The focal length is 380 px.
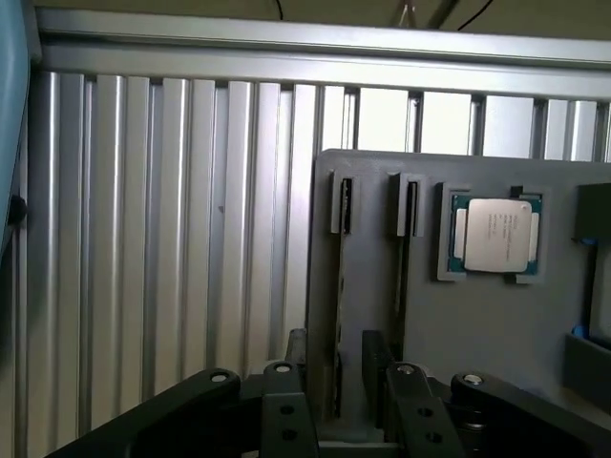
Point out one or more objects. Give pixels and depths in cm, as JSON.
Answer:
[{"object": "ram", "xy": [340, 285], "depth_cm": 22.0}, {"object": "holder", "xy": [478, 335], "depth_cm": 23.2}]

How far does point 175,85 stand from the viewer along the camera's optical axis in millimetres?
230

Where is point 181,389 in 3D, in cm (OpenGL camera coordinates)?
(-3.1, -4.0, -9.4)

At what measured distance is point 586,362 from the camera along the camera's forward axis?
0.707 feet

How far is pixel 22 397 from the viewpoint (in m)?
0.239

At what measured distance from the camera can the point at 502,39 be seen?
23.1 cm

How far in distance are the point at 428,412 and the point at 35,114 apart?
26.7cm

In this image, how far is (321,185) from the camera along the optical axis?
23.0 centimetres

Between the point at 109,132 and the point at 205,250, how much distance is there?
9.4 cm

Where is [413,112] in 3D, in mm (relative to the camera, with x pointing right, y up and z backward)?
(69, 77, -237)

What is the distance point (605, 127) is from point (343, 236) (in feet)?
0.614

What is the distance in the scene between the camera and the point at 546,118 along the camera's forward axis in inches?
9.27

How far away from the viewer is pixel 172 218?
23.5cm

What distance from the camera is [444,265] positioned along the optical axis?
22.0cm

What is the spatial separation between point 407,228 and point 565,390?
15.1 centimetres
